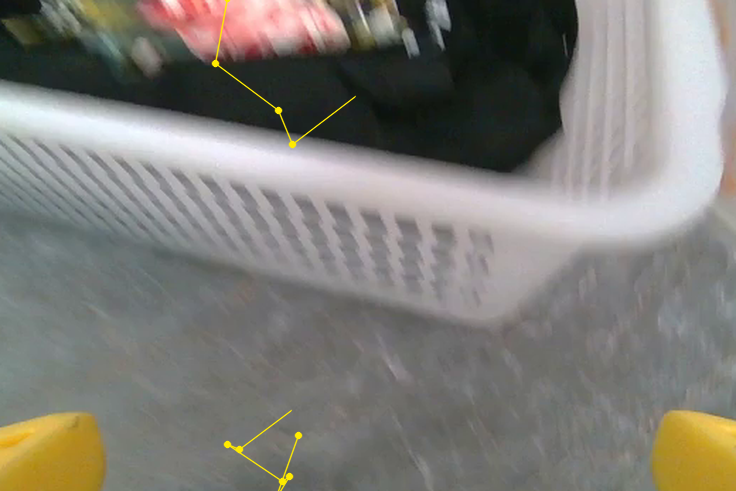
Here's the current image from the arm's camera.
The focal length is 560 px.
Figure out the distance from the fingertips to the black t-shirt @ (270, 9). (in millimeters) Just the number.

238

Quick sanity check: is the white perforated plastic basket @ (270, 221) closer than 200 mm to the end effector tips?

yes

